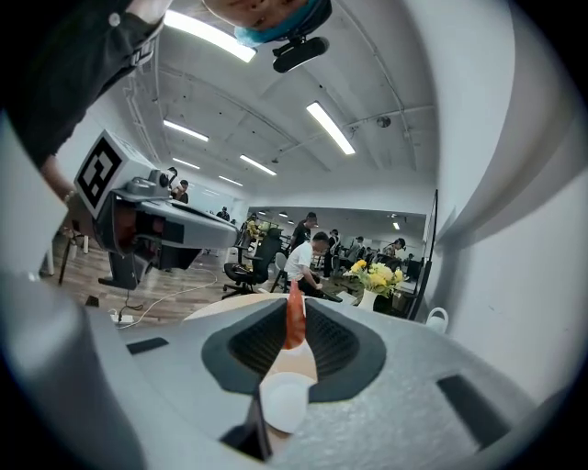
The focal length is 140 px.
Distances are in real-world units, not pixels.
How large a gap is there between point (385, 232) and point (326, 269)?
2.47 metres

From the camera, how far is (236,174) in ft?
19.55

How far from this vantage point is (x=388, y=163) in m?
2.63

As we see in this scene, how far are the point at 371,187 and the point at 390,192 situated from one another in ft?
1.53

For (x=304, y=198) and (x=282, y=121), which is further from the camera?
(x=304, y=198)

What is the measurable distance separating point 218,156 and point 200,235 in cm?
722.3

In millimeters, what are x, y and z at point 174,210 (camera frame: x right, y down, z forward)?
(-110, -20, 102)

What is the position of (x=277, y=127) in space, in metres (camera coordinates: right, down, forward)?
(-0.395, -2.419, 2.729)

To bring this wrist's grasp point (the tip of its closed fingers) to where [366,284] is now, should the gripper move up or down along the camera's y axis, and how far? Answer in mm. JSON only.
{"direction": "down", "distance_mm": 163}

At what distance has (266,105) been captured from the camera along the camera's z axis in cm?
212.3

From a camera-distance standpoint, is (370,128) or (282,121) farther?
(282,121)

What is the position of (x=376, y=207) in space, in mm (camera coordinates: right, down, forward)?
(1838, -560, 2873)

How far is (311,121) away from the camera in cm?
235.7

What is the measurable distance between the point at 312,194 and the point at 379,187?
206.7 centimetres

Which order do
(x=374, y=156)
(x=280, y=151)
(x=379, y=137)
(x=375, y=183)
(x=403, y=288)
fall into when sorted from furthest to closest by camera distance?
(x=280, y=151), (x=375, y=183), (x=374, y=156), (x=379, y=137), (x=403, y=288)

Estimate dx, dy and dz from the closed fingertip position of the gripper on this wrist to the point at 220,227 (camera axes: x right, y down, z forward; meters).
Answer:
(-0.069, -0.059, 0.027)

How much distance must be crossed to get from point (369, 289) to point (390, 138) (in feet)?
8.99

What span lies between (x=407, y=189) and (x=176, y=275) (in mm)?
4622

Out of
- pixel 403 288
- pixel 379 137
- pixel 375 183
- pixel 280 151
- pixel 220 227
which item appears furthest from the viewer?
pixel 280 151

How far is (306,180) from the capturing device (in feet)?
15.34

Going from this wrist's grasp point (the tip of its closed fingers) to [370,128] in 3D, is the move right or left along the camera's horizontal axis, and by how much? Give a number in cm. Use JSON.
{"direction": "right", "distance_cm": 128.9}

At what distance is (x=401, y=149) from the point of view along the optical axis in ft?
6.69

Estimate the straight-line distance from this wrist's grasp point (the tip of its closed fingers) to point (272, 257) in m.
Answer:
1.78

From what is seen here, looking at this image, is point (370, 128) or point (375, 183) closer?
point (370, 128)

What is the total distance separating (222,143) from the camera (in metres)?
4.24

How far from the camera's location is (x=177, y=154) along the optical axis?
4.80 metres

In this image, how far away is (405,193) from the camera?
94.96 inches
